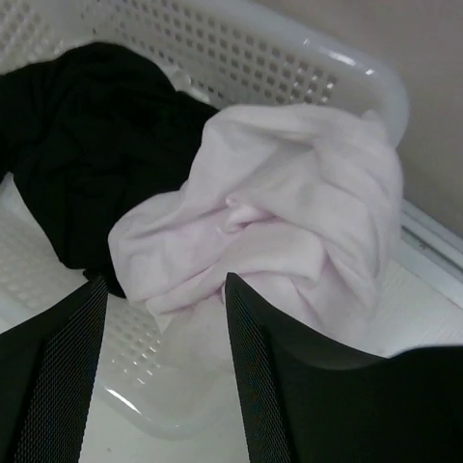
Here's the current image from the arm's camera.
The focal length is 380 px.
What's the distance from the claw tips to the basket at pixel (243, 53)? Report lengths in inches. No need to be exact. 8 inches
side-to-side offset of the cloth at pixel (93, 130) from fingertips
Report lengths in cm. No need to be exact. 7 centimeters left
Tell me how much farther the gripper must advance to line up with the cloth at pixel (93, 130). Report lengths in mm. 196 millimeters
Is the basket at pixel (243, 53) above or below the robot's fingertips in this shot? above
